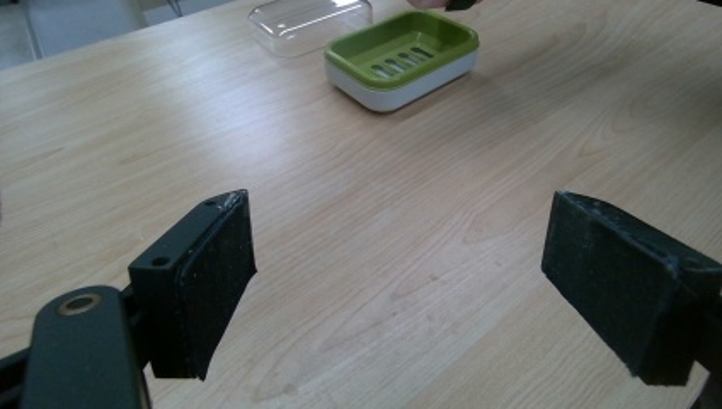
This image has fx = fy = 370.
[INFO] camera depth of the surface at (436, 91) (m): 0.344
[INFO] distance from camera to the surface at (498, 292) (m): 0.215
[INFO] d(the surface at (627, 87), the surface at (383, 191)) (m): 0.255
